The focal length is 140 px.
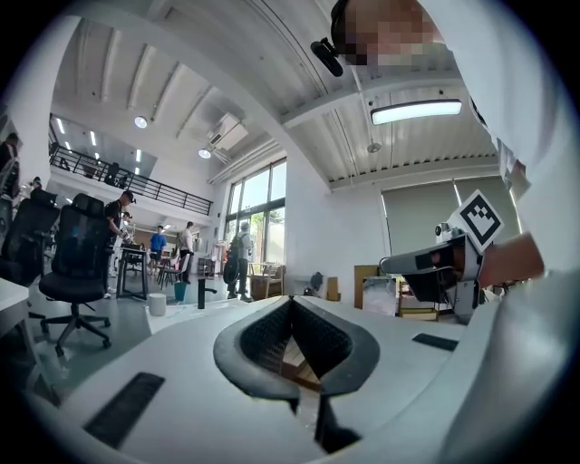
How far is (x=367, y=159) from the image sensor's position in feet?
7.850

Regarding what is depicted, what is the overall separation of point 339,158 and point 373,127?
0.934 m

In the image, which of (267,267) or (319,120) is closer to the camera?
(319,120)

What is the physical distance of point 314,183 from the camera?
11.568 feet

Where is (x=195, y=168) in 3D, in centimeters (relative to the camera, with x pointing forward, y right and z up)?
(353.1, -297.0, 195.3)

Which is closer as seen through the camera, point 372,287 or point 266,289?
point 372,287

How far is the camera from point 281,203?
11.375 feet

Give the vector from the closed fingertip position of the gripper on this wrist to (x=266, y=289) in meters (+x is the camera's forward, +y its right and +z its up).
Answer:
(2.445, -0.482, -1.108)

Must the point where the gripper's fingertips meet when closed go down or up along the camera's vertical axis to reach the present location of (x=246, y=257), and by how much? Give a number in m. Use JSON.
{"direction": "down", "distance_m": 0.465}

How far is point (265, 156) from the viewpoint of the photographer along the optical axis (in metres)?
2.941

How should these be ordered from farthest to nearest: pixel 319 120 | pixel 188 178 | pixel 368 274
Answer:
pixel 188 178
pixel 368 274
pixel 319 120

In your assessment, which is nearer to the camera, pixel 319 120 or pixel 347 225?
pixel 319 120

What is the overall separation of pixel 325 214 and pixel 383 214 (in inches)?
51.18

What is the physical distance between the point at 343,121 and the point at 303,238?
2.559 metres

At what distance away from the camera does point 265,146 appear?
105.86 inches

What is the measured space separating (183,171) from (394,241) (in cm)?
570.4

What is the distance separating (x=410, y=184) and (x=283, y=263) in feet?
11.428

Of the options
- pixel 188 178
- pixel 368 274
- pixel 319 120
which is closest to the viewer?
pixel 319 120

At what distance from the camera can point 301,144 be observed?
2.068 metres

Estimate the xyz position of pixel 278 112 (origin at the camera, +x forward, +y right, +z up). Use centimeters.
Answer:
(161.8, -17.8, 171.4)

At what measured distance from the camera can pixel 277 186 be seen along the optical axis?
3.597m

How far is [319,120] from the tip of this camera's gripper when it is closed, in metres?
2.480

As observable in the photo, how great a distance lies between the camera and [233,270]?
244.6 centimetres

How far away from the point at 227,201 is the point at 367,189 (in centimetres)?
396.6

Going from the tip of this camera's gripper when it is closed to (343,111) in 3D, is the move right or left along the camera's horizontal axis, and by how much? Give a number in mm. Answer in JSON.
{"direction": "right", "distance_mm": 764}

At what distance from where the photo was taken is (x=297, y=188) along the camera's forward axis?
3.742 m

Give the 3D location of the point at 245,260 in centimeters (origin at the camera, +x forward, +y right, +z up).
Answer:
(250.3, -87.2, -56.8)
